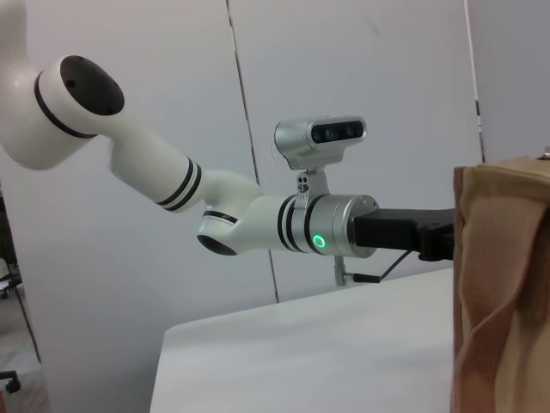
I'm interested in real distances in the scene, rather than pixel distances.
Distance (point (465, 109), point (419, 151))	11 centimeters.
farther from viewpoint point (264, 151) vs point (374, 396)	Point (264, 151).
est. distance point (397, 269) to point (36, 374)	252 centimeters.
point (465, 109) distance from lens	92 centimeters.
